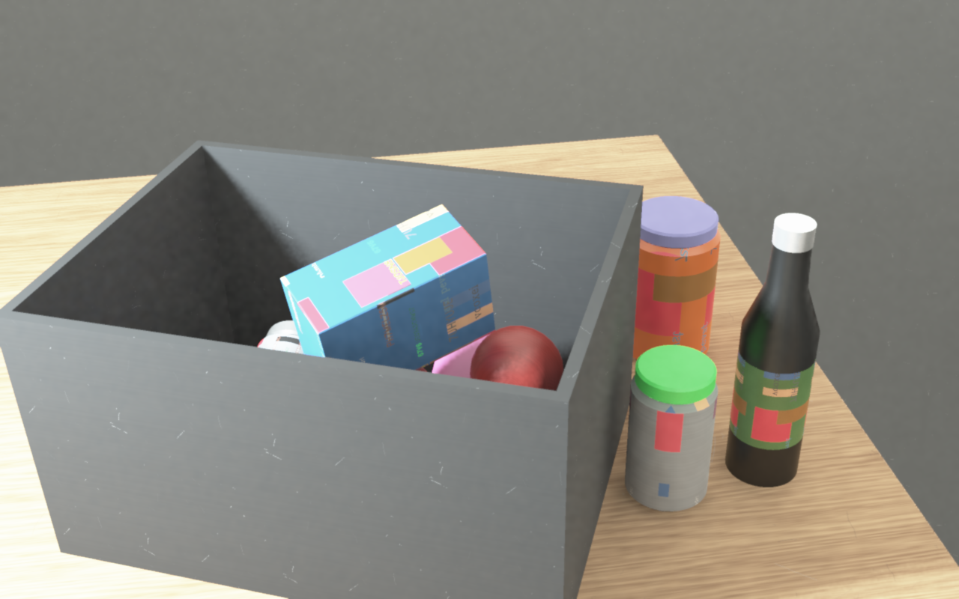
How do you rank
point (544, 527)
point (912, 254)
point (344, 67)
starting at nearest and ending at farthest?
point (544, 527)
point (912, 254)
point (344, 67)

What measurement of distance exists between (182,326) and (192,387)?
271 mm

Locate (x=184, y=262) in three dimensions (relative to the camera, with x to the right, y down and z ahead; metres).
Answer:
(-0.260, -0.033, 1.007)

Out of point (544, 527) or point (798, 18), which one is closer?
point (544, 527)

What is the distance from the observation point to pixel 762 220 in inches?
115.37

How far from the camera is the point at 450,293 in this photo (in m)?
0.788

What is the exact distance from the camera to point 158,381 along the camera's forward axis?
2.512 ft

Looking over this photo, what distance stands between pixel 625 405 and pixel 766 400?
150 millimetres

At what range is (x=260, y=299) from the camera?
108.5cm

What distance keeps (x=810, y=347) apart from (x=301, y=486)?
0.397 m

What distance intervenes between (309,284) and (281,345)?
6.63 inches

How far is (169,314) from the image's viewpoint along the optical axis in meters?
0.993

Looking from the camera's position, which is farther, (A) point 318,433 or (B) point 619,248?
(B) point 619,248

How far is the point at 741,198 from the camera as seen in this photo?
304.0 centimetres

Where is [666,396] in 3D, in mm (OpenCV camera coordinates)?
(140, 73, 856)

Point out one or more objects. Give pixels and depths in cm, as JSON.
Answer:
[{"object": "bottle", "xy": [775, 363], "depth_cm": 87.6}, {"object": "jar", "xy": [670, 427], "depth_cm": 86.6}]

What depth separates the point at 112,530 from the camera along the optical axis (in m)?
0.861

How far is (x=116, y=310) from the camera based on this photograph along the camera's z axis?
0.910 m
